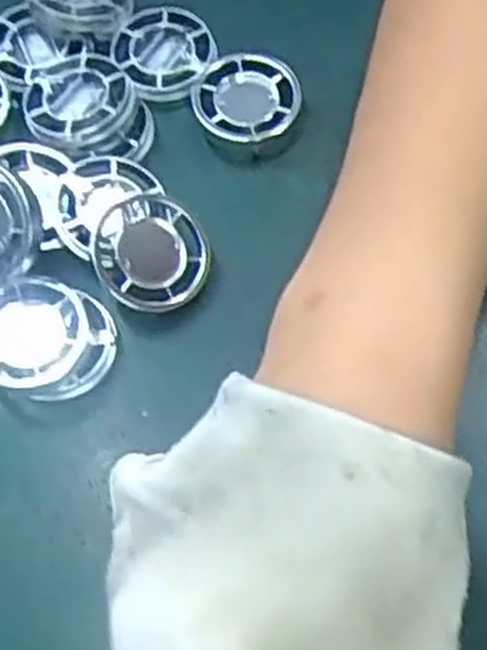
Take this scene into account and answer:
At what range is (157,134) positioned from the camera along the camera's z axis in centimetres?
34.7

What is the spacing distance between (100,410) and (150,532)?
3.56 inches

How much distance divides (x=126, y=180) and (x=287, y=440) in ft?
0.499

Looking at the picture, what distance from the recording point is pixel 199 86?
34.8cm

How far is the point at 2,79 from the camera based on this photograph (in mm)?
358

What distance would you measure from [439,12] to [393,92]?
1.16 inches

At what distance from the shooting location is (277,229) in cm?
33.2

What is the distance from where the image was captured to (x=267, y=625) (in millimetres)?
185

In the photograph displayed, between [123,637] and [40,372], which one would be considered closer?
[123,637]

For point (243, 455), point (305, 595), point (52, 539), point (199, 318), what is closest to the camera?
point (305, 595)

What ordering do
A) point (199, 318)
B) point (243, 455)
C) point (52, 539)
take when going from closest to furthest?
point (243, 455) < point (52, 539) < point (199, 318)

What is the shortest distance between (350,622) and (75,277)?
16.7 cm

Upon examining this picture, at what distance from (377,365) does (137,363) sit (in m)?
0.114

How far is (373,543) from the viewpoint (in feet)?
0.640

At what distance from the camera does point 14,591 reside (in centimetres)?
27.7

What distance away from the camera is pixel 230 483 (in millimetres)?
207

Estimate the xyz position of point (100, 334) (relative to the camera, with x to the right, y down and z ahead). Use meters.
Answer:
(-0.046, 0.004, 0.304)

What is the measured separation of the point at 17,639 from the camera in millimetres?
271

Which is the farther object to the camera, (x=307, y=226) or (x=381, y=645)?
(x=307, y=226)

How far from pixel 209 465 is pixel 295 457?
0.077 ft

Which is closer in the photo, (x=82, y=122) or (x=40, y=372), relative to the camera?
(x=40, y=372)

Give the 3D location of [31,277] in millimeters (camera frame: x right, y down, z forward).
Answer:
(-68, -14, 303)

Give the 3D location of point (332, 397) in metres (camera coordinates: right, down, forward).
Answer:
(0.021, 0.017, 0.212)
